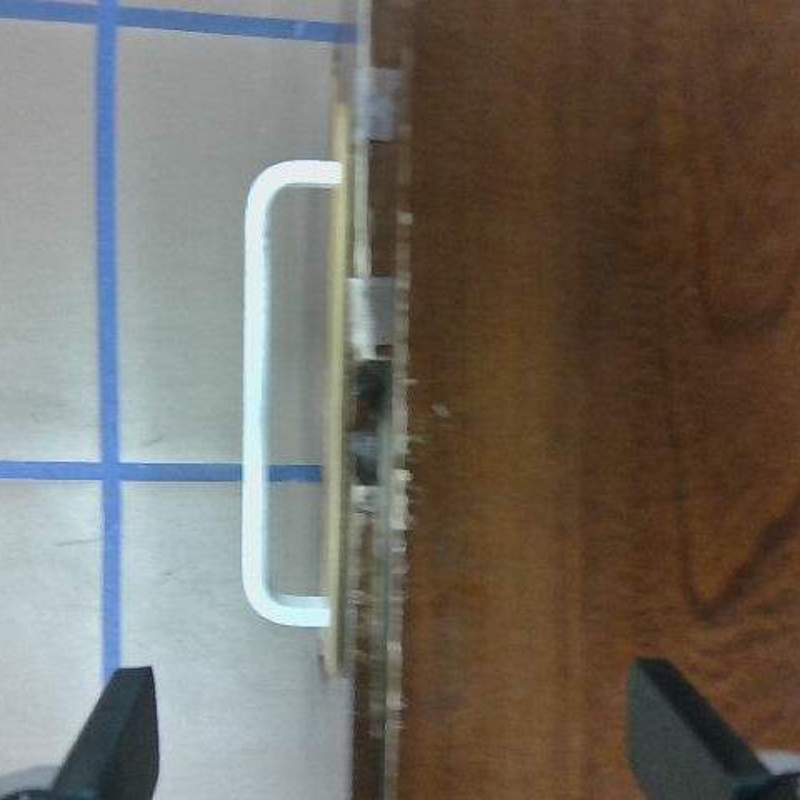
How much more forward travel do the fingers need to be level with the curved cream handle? Approx. 0.119 m.
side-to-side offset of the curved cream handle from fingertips 0.028 m to the left to line up with the curved cream handle.
